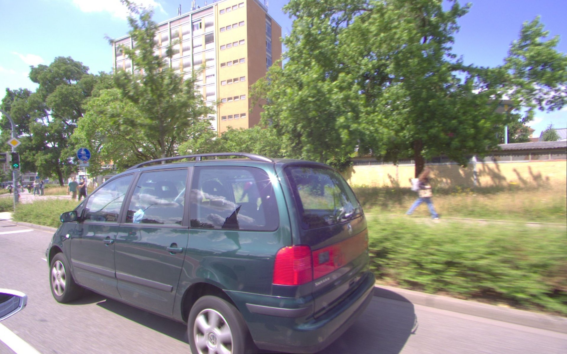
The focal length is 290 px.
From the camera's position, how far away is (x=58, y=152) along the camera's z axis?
42.4m

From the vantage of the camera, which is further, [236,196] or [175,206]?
[175,206]

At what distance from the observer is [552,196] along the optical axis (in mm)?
9981

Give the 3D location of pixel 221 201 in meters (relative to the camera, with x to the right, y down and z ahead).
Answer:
(-0.53, 0.16, 2.47)

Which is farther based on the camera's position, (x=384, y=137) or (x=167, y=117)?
(x=384, y=137)

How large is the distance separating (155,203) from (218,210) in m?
1.13

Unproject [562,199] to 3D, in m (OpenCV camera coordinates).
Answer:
(8.21, 0.49, 8.55)

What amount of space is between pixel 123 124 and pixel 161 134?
1.00 metres

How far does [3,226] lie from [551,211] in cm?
1832

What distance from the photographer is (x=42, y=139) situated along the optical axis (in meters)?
41.3

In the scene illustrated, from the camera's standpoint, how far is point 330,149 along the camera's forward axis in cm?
1132

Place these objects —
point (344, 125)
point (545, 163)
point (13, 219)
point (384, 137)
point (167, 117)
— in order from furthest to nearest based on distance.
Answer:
point (545, 163) → point (13, 219) → point (384, 137) → point (344, 125) → point (167, 117)

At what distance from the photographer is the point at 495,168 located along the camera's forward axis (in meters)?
20.3

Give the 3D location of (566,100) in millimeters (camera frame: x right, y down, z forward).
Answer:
(10768, -3009, 11031)

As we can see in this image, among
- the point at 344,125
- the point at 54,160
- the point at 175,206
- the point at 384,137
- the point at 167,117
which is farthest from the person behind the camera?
the point at 54,160

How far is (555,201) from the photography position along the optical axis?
840cm

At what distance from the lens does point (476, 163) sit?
20.8 metres

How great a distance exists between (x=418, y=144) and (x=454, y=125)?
389cm

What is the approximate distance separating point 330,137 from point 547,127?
235 ft

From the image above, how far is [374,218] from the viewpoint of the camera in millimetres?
2534

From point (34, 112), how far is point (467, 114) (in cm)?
5243

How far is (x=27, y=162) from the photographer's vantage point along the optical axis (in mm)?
44348
